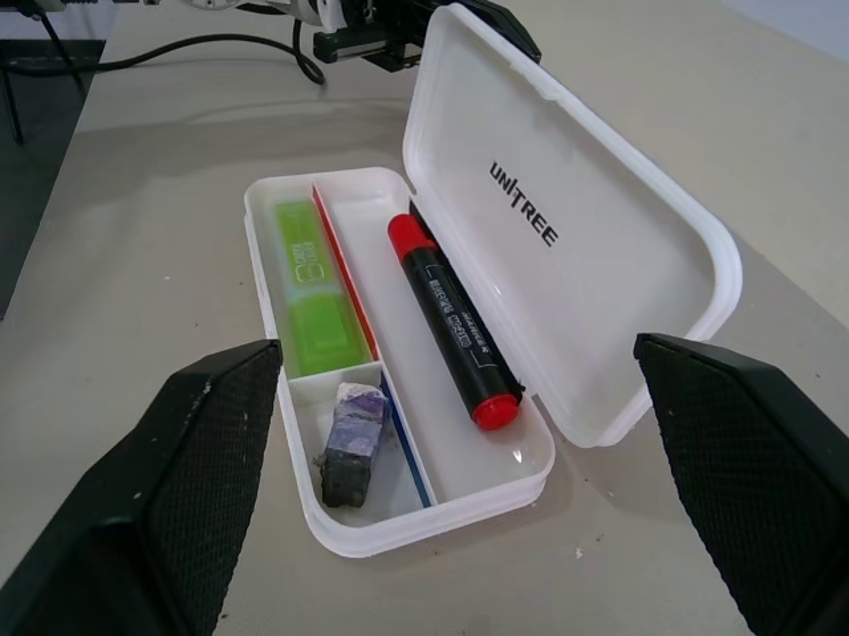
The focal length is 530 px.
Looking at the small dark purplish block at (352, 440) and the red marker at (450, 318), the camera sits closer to the small dark purplish block.
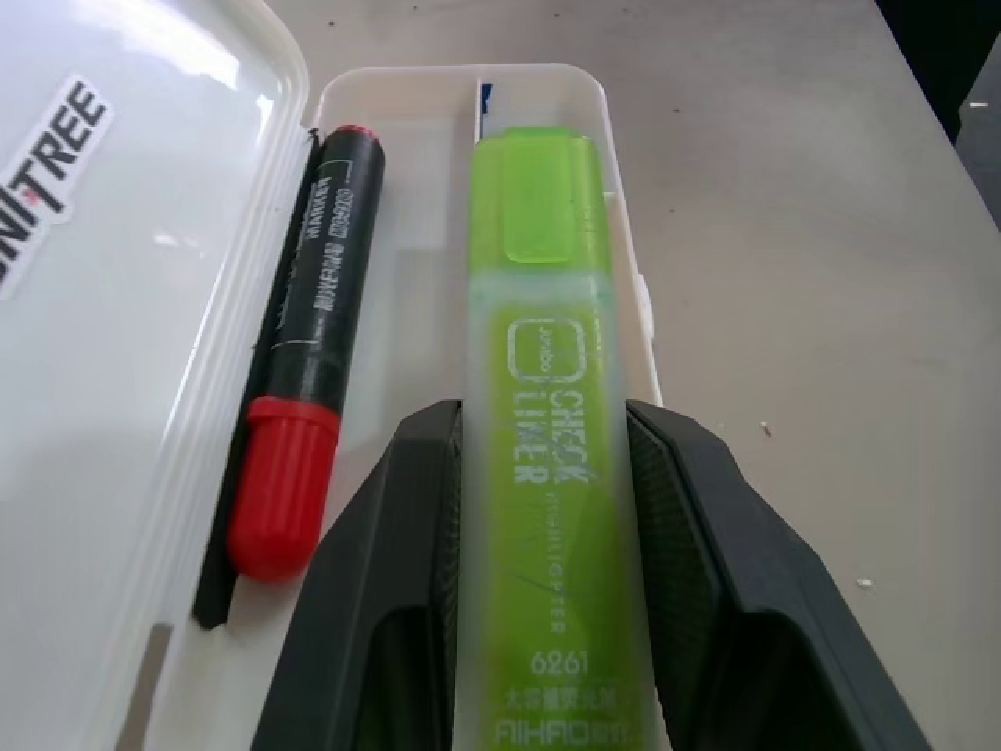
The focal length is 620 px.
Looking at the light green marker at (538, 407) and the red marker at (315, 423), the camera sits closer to the light green marker.
